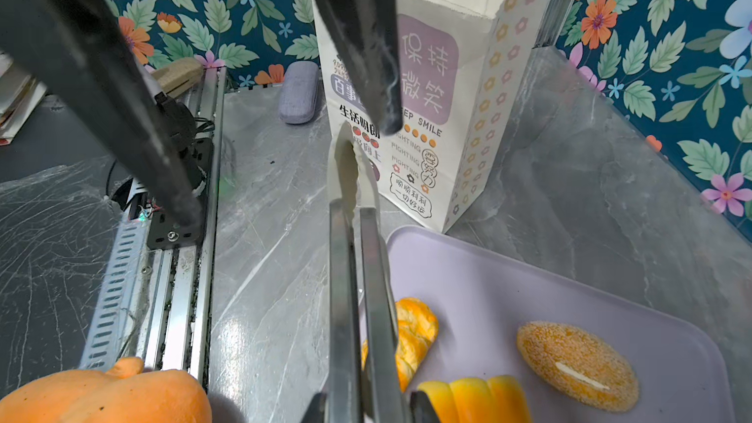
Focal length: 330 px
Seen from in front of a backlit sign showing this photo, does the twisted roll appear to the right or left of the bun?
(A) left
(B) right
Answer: A
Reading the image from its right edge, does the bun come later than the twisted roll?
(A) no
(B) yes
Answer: A
